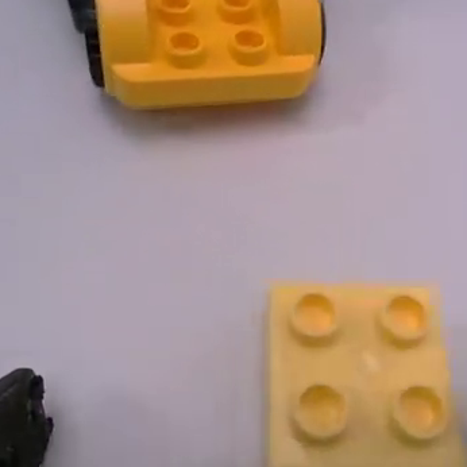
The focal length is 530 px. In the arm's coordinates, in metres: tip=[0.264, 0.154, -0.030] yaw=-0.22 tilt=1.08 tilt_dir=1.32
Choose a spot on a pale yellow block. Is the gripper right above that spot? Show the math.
Pale yellow block: pixel (371, 401)
Spot straight below the gripper: (261, 397)
Gap right in the image: about 0.018 m
Gap up in the image: about -0.002 m
Image right, in the arm's axes = (cos(yaw), sin(yaw)) = (cos(-0.22), sin(-0.22)) = (0.976, -0.218)
Image up, in the arm's axes = (-sin(yaw), cos(yaw)) = (0.218, 0.976)
Move = gap right * image right + gap up * image up = 0.018 * (0.976, -0.218) + (-0.002) * (0.218, 0.976) = (0.017, -0.006) m
Goal = tip + move = (0.264, 0.154) + (0.017, -0.006) = (0.281, 0.148) m
Length of the move = sqrt(0.017^2 + (-0.006)^2) = 0.018 m
Lined up (within 0.02 m)? 0.018 < 0.02, so yes
